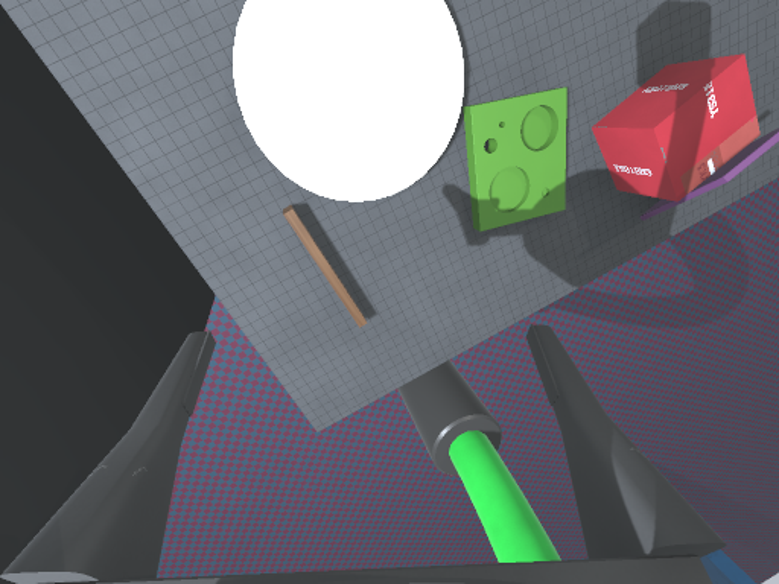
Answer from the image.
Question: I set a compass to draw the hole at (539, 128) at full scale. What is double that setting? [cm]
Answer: Roughly 3.8 cm

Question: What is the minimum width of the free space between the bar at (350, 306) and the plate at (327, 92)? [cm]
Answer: Roughly 1.8 cm

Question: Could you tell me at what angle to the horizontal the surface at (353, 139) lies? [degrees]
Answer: Roughly 0 deg

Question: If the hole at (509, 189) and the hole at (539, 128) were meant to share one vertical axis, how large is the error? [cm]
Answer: Roughly 5.7 cm

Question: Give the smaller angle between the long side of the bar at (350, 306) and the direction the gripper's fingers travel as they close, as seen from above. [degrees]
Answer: Roughly 62 deg

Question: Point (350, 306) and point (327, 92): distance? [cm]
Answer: Roughly 17.6 cm

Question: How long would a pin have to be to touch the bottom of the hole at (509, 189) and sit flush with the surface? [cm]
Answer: Roughly 0.6 cm

